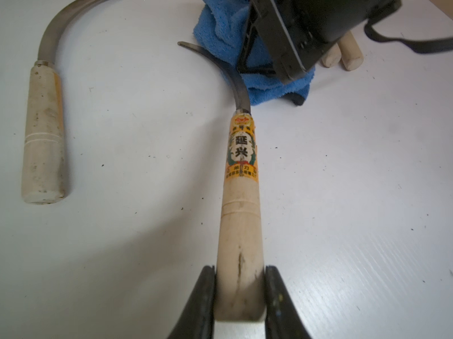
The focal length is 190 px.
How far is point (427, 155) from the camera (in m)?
0.240
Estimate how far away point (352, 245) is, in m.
0.182
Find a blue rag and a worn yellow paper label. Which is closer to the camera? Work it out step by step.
Blue rag: pixel (219, 30), depth ≈ 20.2 cm
Worn yellow paper label: pixel (241, 161), depth ≈ 11.2 cm
Depths: 11.2 < 20.2
Closer to the camera: worn yellow paper label
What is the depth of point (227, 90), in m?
0.225
